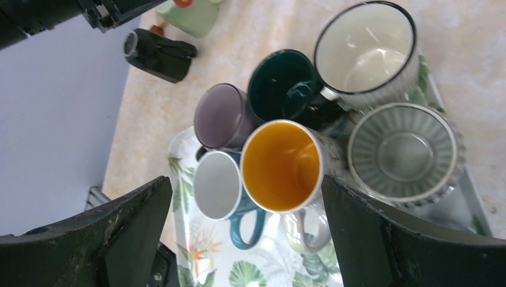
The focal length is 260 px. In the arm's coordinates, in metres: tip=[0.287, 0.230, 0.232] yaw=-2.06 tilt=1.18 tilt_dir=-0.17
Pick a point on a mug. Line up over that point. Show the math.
Mug: at (224, 201)
Going straight down, the gripper lands at: (350, 190)
Gap right in the image ≈ -0.133 m
Gap up in the image ≈ -0.014 m
Image right, in the arm's axes = (cos(yaw), sin(yaw)) = (cos(-2.06), sin(-2.06)) = (-0.470, -0.883)
Image up, in the arm's axes = (-sin(yaw), cos(yaw)) = (0.883, -0.470)
Move = gap right × image right + gap up × image up = -0.133 × (-0.470, -0.883) + (-0.014) × (0.883, -0.470) = (0.050, 0.124) m
Target = tip + move = (0.287, 0.230) + (0.050, 0.124) = (0.337, 0.354) m
Length of the move = √(0.050² + 0.124²) = 0.134 m
Lined up before moving (within 0.02 m)? 0.134 ≥ 0.02, so no
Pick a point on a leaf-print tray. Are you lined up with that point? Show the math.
Leaf-print tray: at (218, 265)
Going straight down, the gripper lands at: (350, 190)
Gap right in the image ≈ -0.222 m
Gap up in the image ≈ -0.119 m
Image right, in the arm's axes = (cos(yaw), sin(yaw)) = (cos(-2.06), sin(-2.06)) = (-0.470, -0.883)
Image up, in the arm's axes = (-sin(yaw), cos(yaw)) = (0.883, -0.470)
Move = gap right × image right + gap up × image up = -0.222 × (-0.470, -0.883) + (-0.119) × (0.883, -0.470) = (-0.001, 0.252) m
Target = tip + move = (0.287, 0.230) + (-0.001, 0.252) = (0.286, 0.482) m
Length of the move = √((-0.001)² + 0.252²) = 0.252 m
Lined up (within 0.02 m)? 0.252 ≥ 0.02, so no
